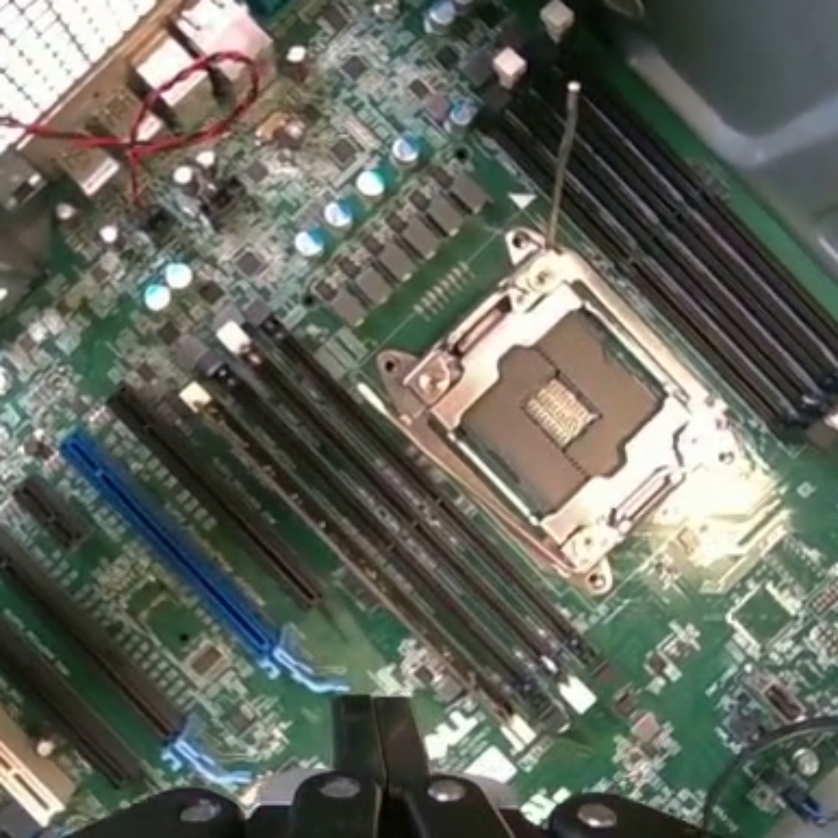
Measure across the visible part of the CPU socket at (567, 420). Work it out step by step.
True size ≈ 8.3 cm
Edges: (464, 317), (655, 507)
Size in pixels = √((655 - 464)² + (507 - 317)²) = 269 px
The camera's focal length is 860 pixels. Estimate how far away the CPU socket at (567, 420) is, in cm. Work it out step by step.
Depth = focal length · true size / size in pixels = 860 · 8.3 / 269 = 26.5 cm
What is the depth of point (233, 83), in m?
0.243
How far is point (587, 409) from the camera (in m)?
0.267
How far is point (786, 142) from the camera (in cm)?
23.9
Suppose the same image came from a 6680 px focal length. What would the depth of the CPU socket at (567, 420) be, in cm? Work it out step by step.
Depth = focal length · true size / size in pixels = 6680 · 8.3 / 269 = 206.1 cm
